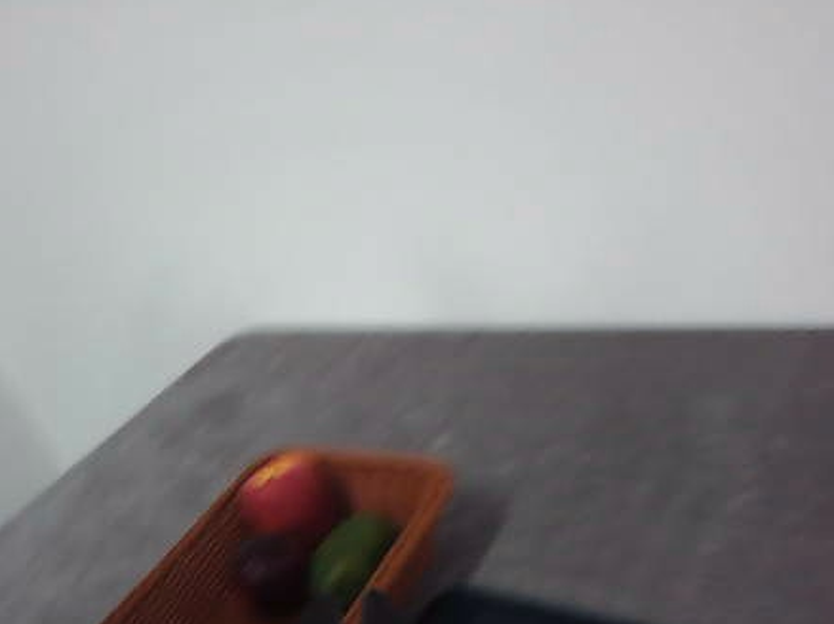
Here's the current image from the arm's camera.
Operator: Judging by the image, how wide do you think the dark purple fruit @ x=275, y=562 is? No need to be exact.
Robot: 48 mm
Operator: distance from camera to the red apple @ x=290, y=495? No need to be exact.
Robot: 642 mm
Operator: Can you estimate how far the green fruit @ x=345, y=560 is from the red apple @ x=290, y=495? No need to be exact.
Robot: 83 mm
